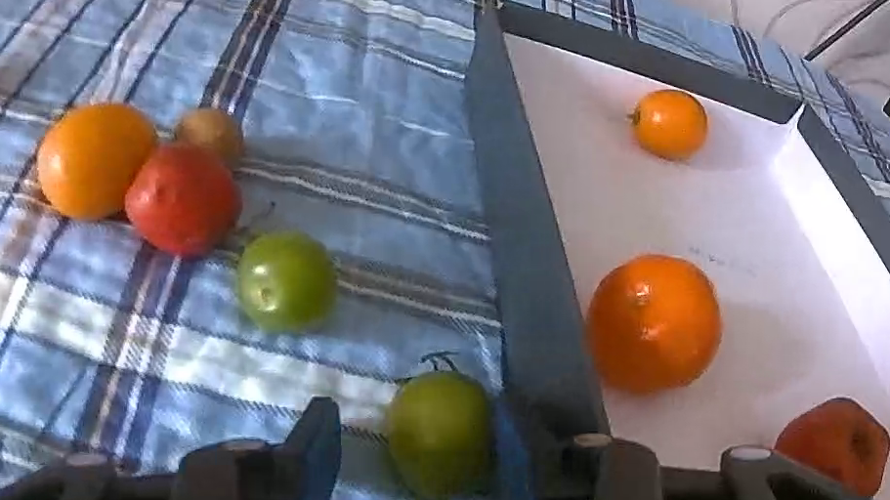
Mirror the photo across its vertical centre line. From the round orange citrus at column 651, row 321, which way is the red fruit at column 185, row 198 now, left or right?
(1) right
(2) left
1
Trimming a strip off just one side edge, which side, right or left, would you crop to cut out the round orange citrus but keep the red fruit at column 185, row 198?
(1) right
(2) left
1
Suppose a haze effect is added that grows stronger toward the bottom of the picture; which of the round orange citrus or the red fruit at column 185, row 198 looks hazier?
(1) the red fruit
(2) the round orange citrus
2
With y measured downward from the top of the image, whose center has the lower y number, the round orange citrus or the red fruit at column 185, row 198?
(1) the red fruit
(2) the round orange citrus
1
